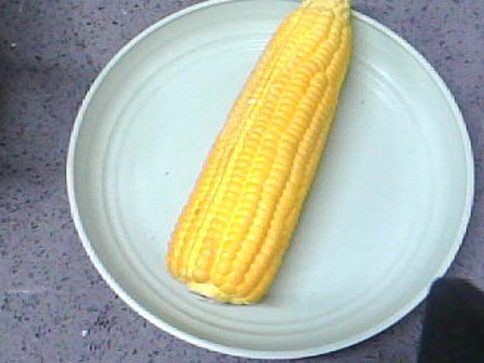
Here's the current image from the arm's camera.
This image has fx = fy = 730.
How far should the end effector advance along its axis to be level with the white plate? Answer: 8.8 inches.
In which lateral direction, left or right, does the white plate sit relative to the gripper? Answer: Right.
